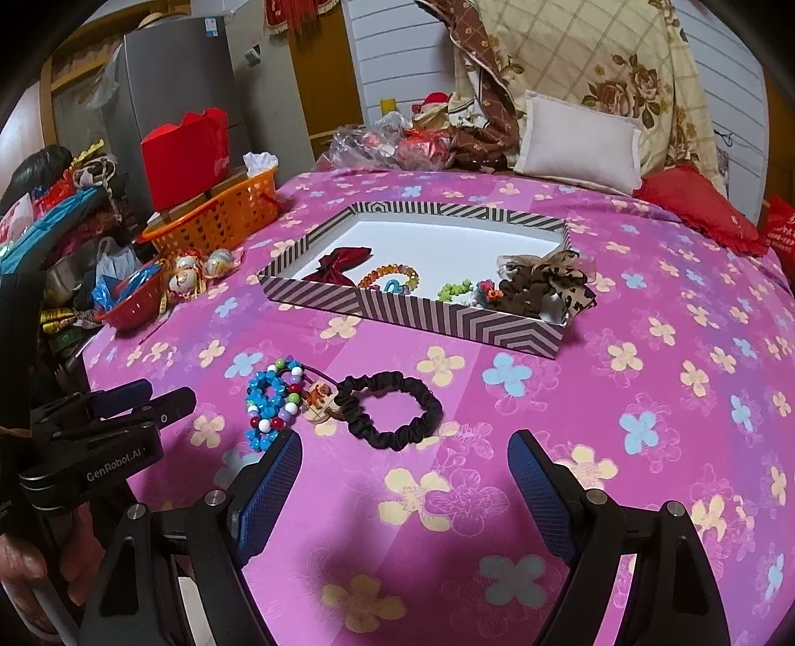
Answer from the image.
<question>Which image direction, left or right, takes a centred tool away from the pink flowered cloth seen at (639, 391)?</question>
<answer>left</answer>
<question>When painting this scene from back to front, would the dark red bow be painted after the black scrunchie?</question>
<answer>no</answer>
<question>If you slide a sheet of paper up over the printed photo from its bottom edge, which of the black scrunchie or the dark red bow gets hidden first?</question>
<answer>the black scrunchie</answer>
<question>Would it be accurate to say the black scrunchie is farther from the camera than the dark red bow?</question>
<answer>no</answer>
